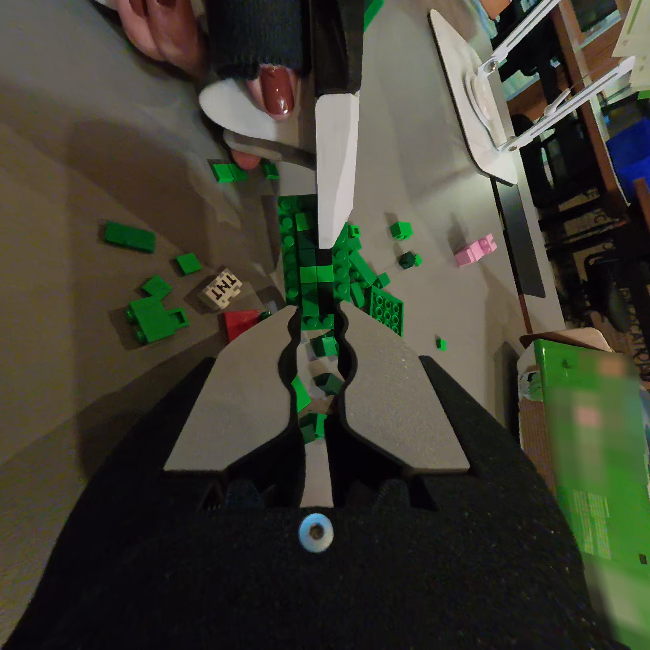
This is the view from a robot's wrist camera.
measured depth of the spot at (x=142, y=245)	5 in
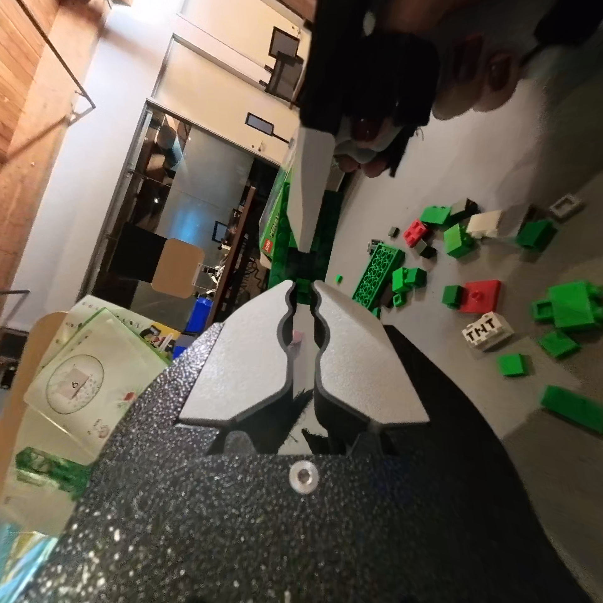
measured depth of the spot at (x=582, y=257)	4 in
